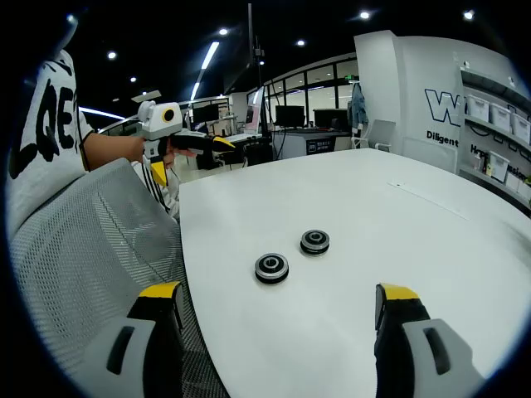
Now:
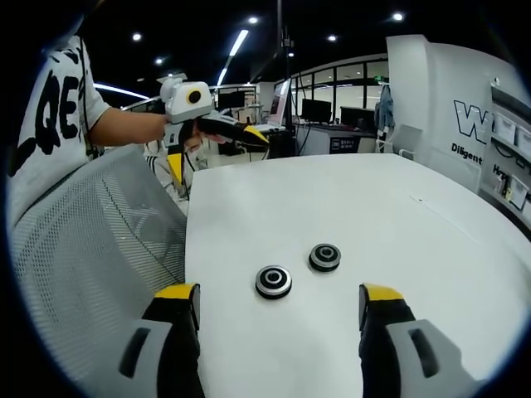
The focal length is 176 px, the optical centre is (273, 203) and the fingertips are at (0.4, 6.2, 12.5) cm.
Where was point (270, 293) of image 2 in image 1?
[269, 278]
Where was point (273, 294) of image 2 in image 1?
[272, 278]
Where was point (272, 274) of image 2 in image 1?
[270, 260]
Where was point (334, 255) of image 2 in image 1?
[323, 238]
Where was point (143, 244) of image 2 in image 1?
[141, 252]
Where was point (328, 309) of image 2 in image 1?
[325, 286]
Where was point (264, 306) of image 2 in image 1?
[264, 290]
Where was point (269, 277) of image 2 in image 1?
[267, 263]
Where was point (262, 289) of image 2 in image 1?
[261, 275]
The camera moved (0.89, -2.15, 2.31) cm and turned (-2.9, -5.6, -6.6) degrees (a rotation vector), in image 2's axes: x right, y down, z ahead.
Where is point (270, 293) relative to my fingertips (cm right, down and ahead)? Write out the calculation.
In image 1: (269, 278)
Lens distortion: too large to triangulate
Depth by eye ≈ 17.6 cm
Right of the camera ≈ -0.3 cm
Down from the camera ≈ 10.0 cm
Offset = (right, down, depth) − fingertips = (-0.3, 10.0, 17.6) − (0.4, 6.2, 12.5) = (-0.7, 3.8, 5.1) cm
Is that point where the fingertips would close? no
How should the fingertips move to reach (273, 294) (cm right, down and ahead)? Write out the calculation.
In image 1: (272, 278)
Lens distortion: too large to triangulate
Depth by eye ≈ 17.6 cm
Right of the camera ≈ 0.1 cm
Down from the camera ≈ 10.1 cm
Offset = (right, down, depth) − fingertips = (0.1, 10.1, 17.6) − (0.4, 6.2, 12.5) = (-0.3, 3.9, 5.1) cm
Is that point where the fingertips would close? no
